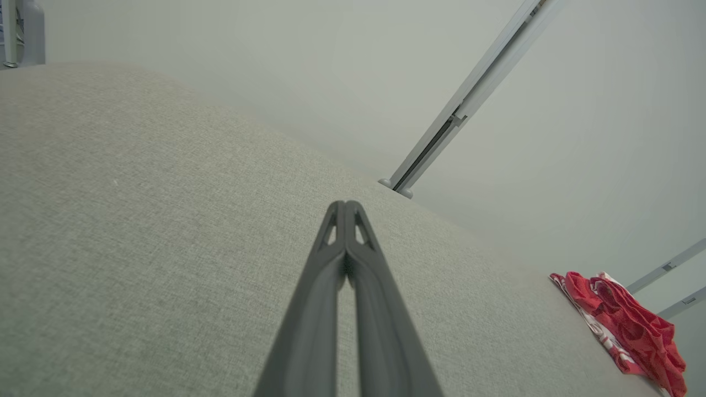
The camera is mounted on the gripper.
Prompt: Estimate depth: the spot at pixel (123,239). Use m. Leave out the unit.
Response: 0.178

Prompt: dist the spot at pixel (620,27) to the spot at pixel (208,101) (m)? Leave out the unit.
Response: 0.898

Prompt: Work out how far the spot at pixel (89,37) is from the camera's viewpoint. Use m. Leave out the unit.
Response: 0.668

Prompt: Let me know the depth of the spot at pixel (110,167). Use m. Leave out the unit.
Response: 0.214

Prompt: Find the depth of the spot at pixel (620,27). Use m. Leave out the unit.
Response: 0.577

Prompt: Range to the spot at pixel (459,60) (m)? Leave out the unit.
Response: 0.648

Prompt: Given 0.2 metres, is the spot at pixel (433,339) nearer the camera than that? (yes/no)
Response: no

